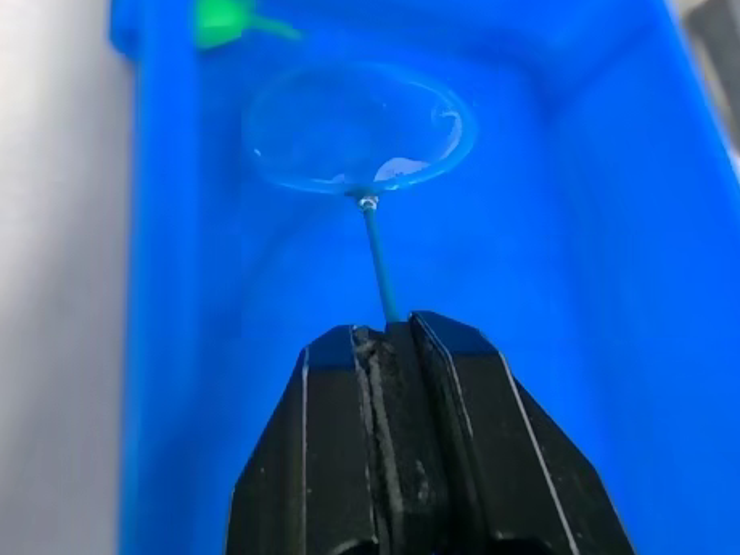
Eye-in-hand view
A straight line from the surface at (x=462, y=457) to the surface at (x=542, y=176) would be 22 cm long.
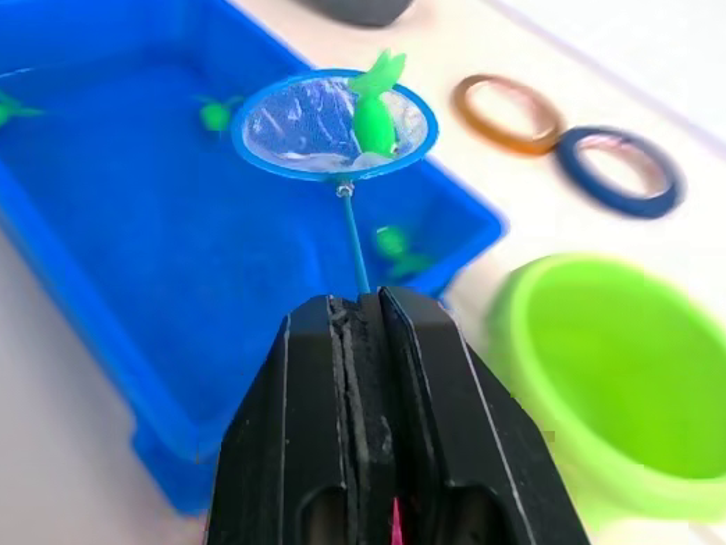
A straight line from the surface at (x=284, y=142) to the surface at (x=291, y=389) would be 15 cm long.
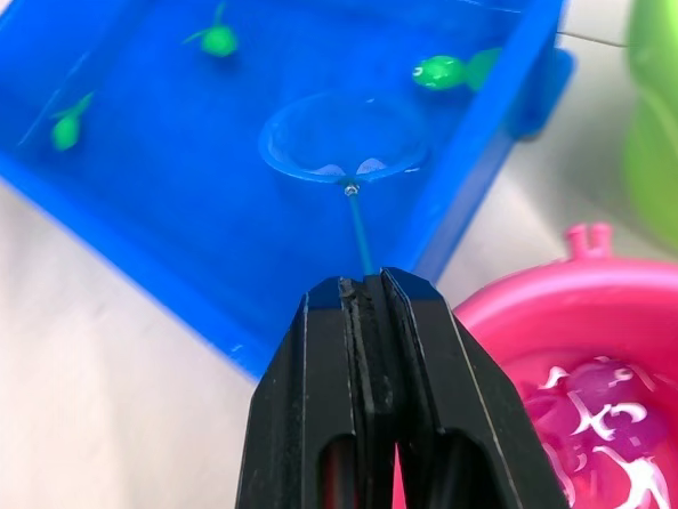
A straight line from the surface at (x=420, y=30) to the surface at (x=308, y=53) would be 6 cm long.
